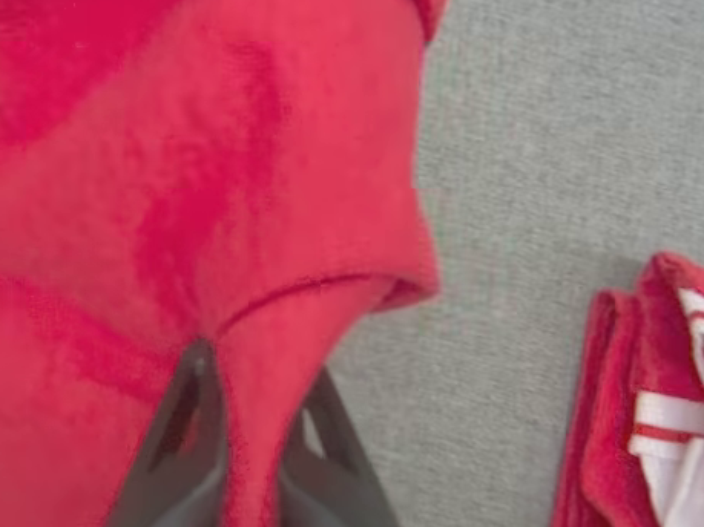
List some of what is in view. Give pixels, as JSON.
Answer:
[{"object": "garment", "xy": [9, 207]}]

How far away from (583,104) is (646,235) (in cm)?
4.4

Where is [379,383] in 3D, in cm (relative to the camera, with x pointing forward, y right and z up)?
(21.2, 0.7, -3.4)

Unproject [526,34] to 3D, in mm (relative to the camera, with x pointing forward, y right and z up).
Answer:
(250, 53, 70)

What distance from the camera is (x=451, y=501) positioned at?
0.21 meters

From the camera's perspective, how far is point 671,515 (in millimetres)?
205

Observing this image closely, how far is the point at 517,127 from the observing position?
0.24 metres

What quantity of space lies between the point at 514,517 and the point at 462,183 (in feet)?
0.31

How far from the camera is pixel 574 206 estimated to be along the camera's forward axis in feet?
0.79

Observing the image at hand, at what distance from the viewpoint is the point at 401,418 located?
0.21 meters

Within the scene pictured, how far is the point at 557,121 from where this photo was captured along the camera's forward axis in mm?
245

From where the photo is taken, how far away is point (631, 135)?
0.25 meters

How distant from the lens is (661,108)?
0.26 metres
